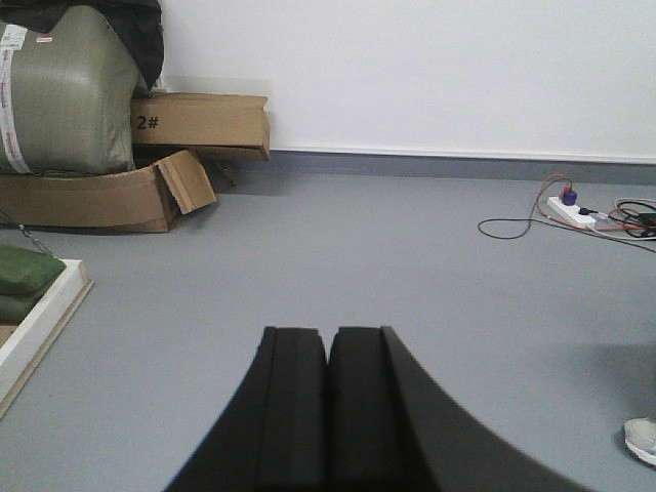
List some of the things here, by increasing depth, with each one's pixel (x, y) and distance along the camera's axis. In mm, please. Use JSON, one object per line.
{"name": "white shoe", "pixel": [640, 433], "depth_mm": 1117}
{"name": "white wooden frame", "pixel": [29, 342], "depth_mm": 1297}
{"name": "green fabric bag", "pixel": [24, 272], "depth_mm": 1369}
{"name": "large green sack", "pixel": [72, 88], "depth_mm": 1638}
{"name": "brown cardboard box", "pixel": [150, 198], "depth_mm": 1783}
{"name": "brown cardboard box", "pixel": [230, 127], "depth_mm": 1928}
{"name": "black cable", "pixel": [646, 232], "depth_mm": 1931}
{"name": "black power adapter", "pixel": [648, 220], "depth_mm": 1983}
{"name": "white power strip", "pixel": [570, 213], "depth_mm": 2006}
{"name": "black cable", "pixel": [629, 219], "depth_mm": 2012}
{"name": "purple plug", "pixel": [569, 198], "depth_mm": 2054}

